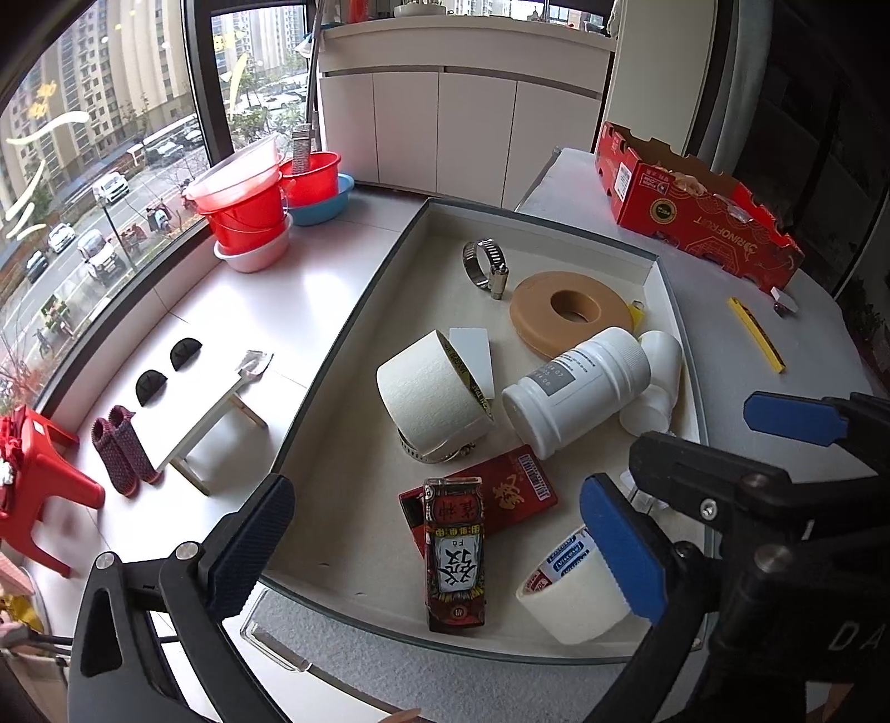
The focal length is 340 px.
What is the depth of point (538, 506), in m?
0.144
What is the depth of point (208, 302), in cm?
102.5
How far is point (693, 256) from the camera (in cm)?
31.9
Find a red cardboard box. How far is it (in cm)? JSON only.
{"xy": [662, 212], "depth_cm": 29.3}
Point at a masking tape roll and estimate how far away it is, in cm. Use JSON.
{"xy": [431, 395], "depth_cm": 12.1}
